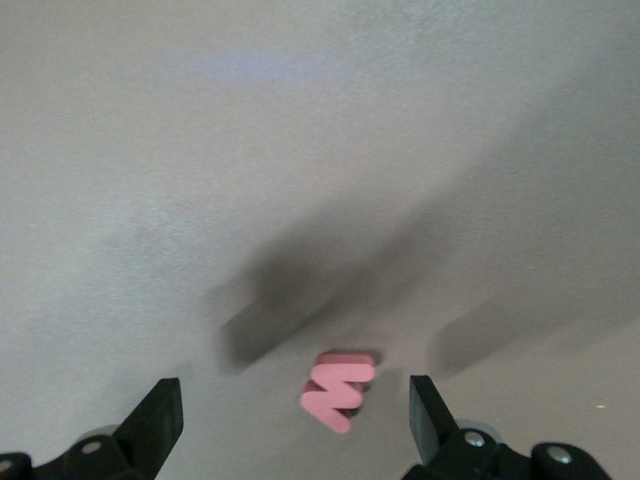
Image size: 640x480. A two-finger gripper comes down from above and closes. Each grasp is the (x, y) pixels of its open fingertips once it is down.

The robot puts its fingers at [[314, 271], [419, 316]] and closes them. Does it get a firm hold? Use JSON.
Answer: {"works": false, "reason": "misses"}

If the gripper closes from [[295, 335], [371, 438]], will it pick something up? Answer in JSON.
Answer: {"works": true}

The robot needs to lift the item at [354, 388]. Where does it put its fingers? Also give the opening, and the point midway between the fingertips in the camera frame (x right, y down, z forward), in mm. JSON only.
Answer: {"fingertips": [[282, 367], [383, 401]], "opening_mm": 46, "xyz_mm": [5, 61, 166]}

